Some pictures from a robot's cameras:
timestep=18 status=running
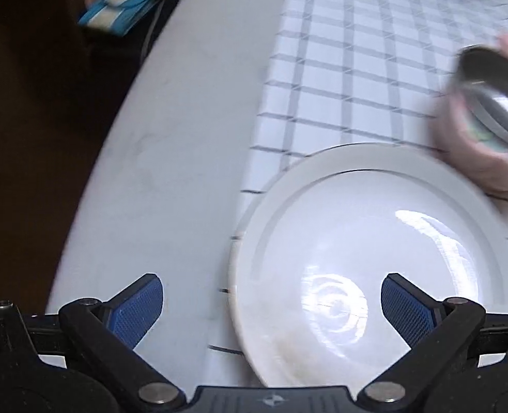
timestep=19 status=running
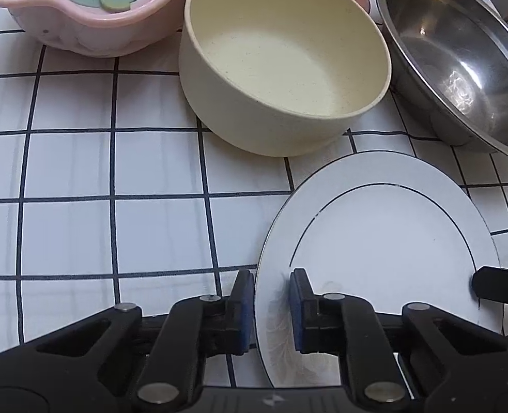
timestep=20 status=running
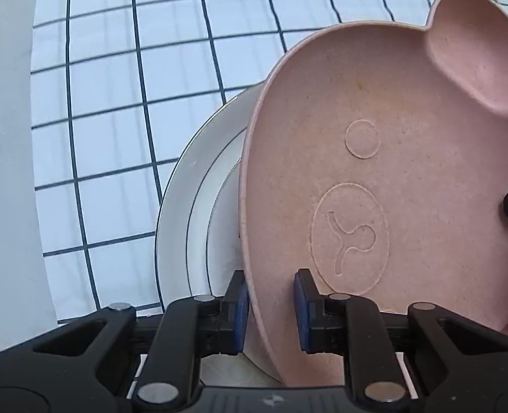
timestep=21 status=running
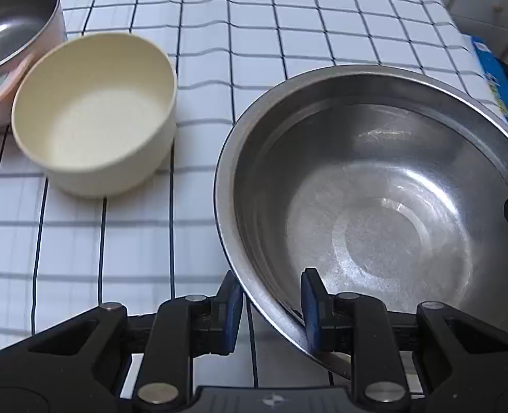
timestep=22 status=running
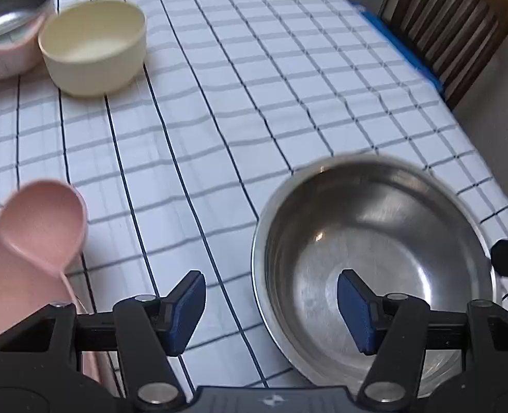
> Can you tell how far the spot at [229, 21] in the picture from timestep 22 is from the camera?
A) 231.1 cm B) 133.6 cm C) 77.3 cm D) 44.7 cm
D) 44.7 cm
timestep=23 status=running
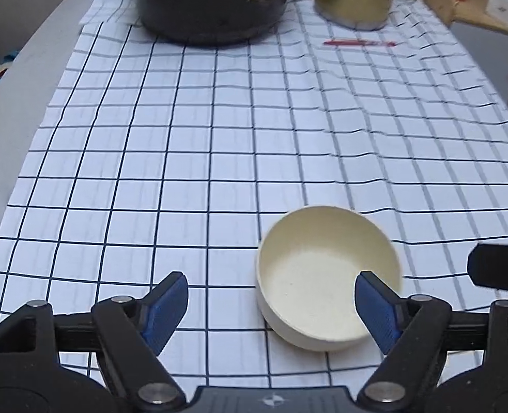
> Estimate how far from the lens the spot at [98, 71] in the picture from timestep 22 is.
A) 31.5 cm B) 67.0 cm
A) 31.5 cm
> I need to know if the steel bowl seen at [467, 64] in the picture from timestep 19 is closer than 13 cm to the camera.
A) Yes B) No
B) No
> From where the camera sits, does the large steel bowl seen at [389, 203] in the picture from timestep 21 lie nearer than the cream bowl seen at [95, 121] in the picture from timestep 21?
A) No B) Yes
B) Yes
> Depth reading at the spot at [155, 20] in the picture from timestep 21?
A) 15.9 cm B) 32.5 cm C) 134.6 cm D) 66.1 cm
B) 32.5 cm
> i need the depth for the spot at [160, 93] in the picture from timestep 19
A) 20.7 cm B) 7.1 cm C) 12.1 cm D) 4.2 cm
A) 20.7 cm
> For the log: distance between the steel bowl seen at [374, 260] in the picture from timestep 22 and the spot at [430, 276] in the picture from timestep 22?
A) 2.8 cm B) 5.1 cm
B) 5.1 cm
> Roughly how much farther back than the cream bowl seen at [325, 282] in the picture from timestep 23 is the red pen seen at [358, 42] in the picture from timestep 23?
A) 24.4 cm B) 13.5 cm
A) 24.4 cm
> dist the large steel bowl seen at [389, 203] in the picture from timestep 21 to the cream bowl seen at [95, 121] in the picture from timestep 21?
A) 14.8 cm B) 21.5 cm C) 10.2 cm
B) 21.5 cm
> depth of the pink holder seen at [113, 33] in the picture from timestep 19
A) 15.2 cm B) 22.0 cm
A) 15.2 cm
